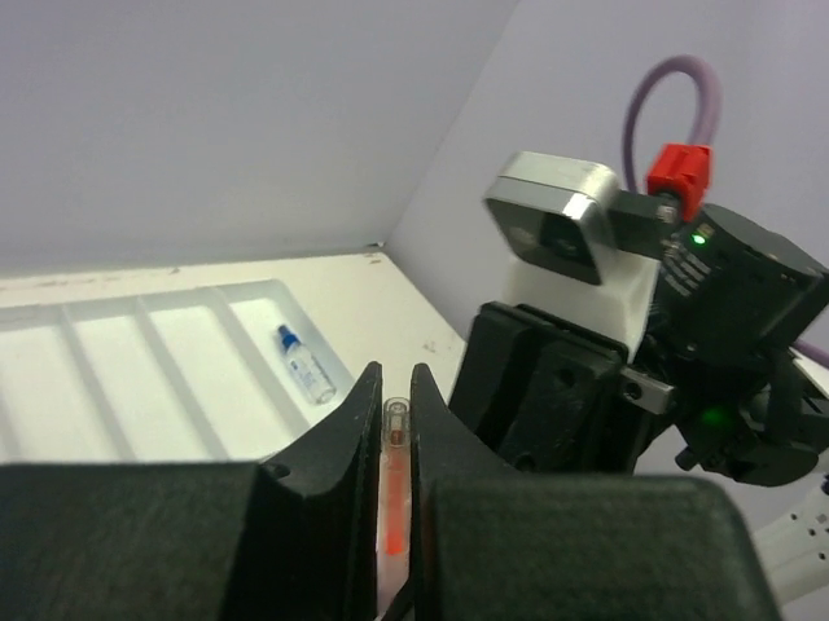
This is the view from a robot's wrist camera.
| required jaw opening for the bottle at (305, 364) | 4.2 centimeters. |
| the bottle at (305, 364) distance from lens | 68.9 centimeters. |
